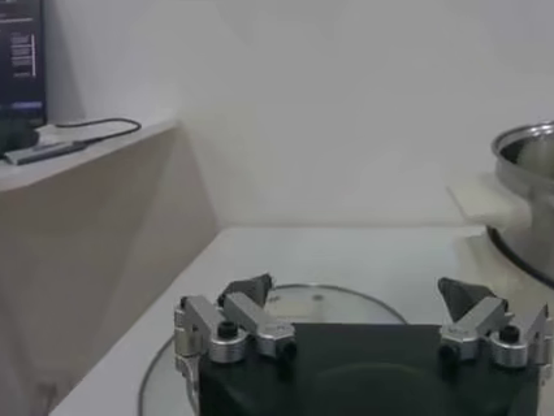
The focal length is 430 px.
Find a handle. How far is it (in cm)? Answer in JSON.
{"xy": [489, 204], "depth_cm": 31.1}
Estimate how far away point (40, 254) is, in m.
0.888
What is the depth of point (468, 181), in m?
0.363
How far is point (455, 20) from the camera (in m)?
0.652
